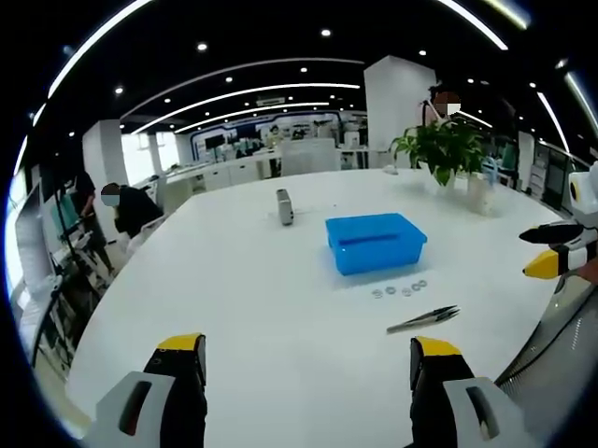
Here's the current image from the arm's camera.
**Question:** How far is the tweezers at (x=421, y=319) from where the picture was taken? Use cm. A rough figure will do. Tell me briefly.
**Answer:** Approximately 22 centimetres.

**Question:** Seen from the camera, which is farther off, the surface at (x=207, y=334) or the surface at (x=338, y=109)? Tell me briefly.
**Answer:** I think the surface at (x=338, y=109).

**Question:** Which one is closer to the lens, the surface at (x=139, y=238) or the surface at (x=261, y=311), in this image? Tell me briefly.
**Answer:** The surface at (x=261, y=311) sits closer.

**Question:** Find the distance between the tweezers at (x=421, y=319) and the surface at (x=471, y=179). Use cm. A rough figure will do. Tell me briefly.
**Answer:** Approximately 58 centimetres.

